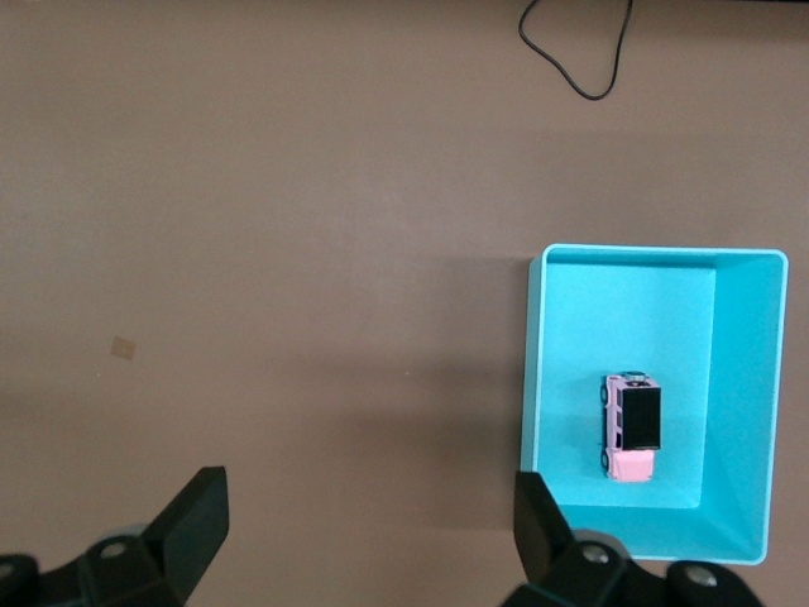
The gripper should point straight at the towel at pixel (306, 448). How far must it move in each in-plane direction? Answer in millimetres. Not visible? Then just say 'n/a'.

n/a

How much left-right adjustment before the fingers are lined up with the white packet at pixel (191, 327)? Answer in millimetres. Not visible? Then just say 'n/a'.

n/a

